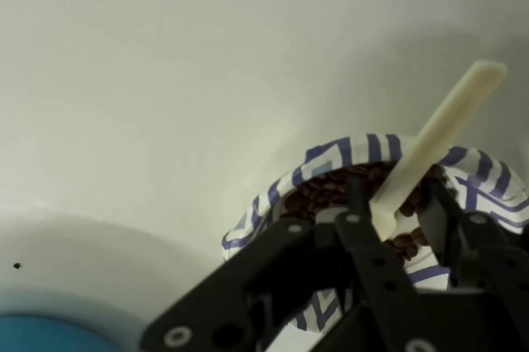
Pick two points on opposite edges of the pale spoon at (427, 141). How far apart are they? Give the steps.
Real span ≈ 1.3 cm
Edges: (417, 134), (444, 153)
Span in the image = √((444 - 417)² + (153 - 134)²) = 33 px
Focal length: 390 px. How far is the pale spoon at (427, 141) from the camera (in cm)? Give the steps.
Depth = focal length × real span / span in the image = 390 × 1.3 / 33 = 15.4 cm
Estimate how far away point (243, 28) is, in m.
0.15
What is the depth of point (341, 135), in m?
0.19
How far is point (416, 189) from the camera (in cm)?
18.1
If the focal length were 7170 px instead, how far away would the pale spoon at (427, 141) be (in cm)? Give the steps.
Depth = focal length × real span / span in the image = 7170 × 1.3 / 33 = 282.5 cm
